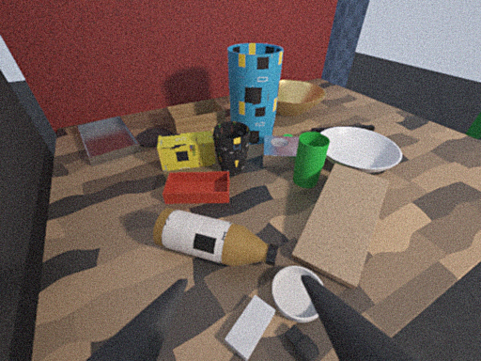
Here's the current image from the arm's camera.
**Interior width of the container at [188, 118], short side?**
~9 cm.

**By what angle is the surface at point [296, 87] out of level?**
~51 deg.

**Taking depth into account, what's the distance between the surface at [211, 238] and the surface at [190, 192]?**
~14 cm.

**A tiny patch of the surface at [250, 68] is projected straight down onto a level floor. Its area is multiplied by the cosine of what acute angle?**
~90 deg.

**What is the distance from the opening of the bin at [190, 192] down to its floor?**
~2 cm.

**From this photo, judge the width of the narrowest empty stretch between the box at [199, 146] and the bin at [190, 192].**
~4 cm.

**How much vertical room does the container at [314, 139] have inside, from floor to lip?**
~10 cm.

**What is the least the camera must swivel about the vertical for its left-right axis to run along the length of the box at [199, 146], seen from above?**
~12 deg.

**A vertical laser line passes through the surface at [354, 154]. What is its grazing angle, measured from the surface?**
~89 deg.

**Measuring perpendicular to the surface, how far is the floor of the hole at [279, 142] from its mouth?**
~1 cm.

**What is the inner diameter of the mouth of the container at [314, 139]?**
~5 cm.

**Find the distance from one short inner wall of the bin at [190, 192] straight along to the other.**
~12 cm.

